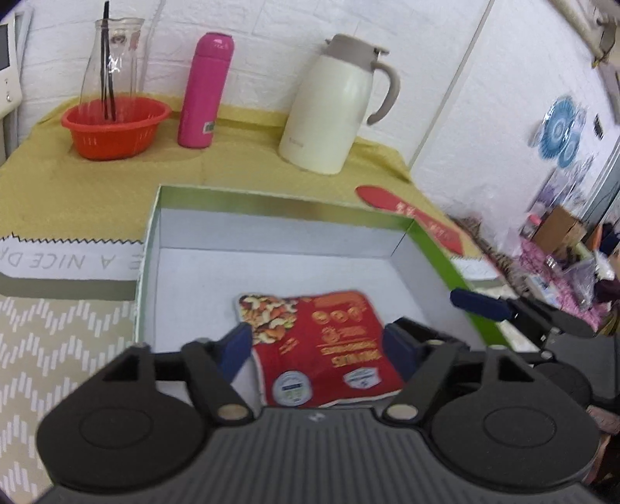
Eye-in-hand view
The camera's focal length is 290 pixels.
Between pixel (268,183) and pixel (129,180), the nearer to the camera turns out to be pixel (129,180).
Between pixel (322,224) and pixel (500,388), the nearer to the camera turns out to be pixel (500,388).
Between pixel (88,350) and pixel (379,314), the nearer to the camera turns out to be pixel (88,350).
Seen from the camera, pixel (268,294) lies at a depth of 254 mm.
